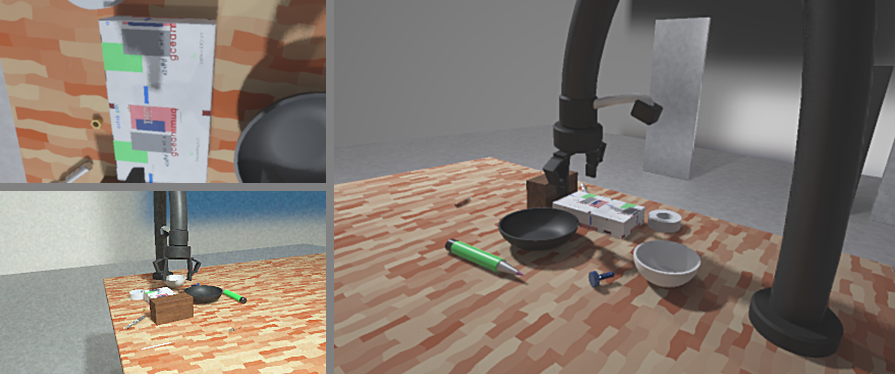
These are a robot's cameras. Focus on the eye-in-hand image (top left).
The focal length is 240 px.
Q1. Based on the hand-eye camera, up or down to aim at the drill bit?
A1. down

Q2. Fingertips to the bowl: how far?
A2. about 124 mm

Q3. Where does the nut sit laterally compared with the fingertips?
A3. left 103 mm

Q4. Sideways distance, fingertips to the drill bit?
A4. left 142 mm

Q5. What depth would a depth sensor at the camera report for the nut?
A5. about 237 mm

